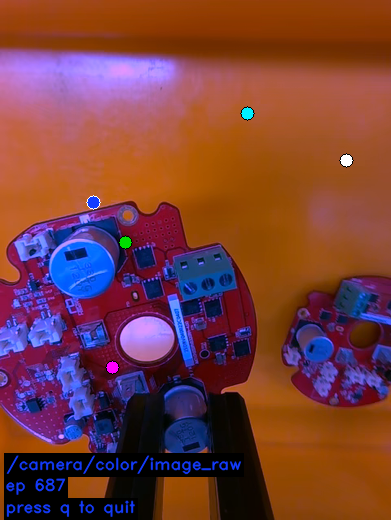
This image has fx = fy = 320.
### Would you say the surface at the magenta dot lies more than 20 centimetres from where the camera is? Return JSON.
{"result": false}

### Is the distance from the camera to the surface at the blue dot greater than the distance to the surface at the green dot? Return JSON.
{"result": true}

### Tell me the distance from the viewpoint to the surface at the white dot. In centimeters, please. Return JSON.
{"result_cm": 15.4}

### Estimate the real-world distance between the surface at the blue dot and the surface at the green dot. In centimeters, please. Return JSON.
{"result_cm": 7.1}

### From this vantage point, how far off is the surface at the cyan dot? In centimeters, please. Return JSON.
{"result_cm": 14.6}

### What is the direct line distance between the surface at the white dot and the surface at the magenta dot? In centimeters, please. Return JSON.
{"result_cm": 14.1}

